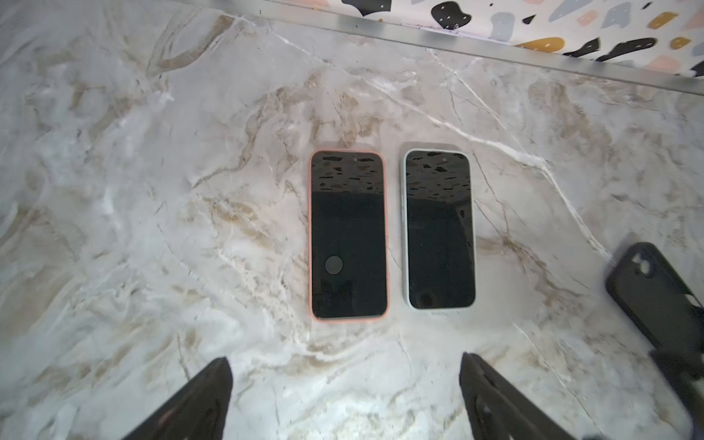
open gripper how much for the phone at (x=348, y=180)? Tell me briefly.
roughly 73 millimetres
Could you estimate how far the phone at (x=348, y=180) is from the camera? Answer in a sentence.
The phone at (x=348, y=180) sits about 234 millimetres away.
